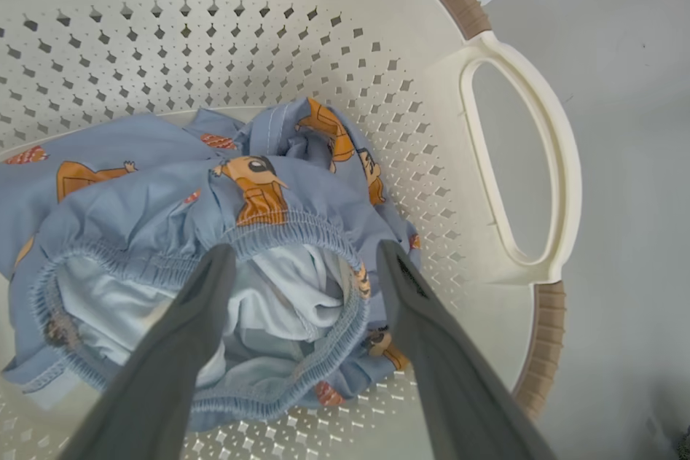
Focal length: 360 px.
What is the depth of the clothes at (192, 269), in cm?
17.4
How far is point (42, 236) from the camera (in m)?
0.158
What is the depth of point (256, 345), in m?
0.173
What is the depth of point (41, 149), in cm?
17.6
